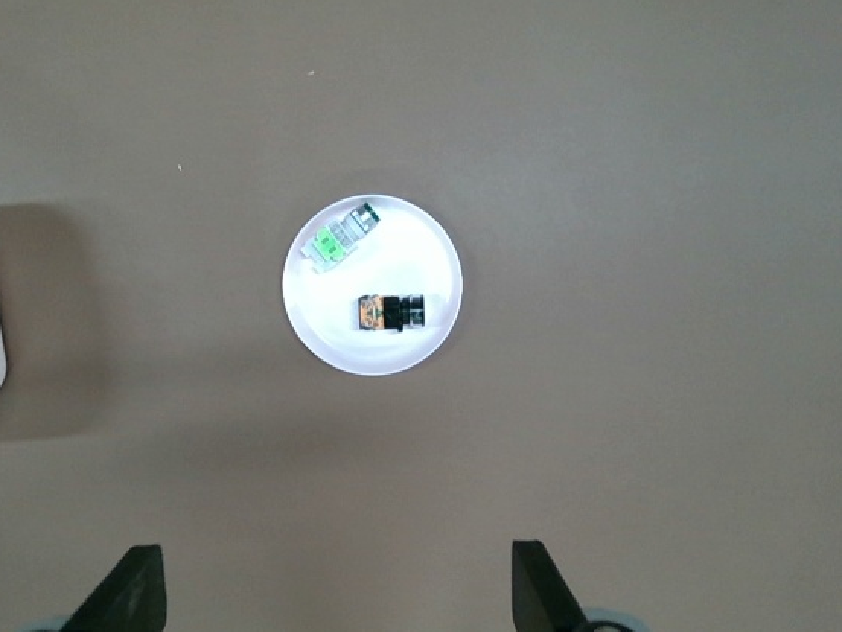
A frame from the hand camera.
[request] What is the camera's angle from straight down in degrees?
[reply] approx. 5 deg
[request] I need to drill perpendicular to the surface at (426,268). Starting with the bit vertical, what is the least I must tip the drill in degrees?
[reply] approx. 2 deg
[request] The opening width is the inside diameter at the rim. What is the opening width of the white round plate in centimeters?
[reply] approx. 17cm
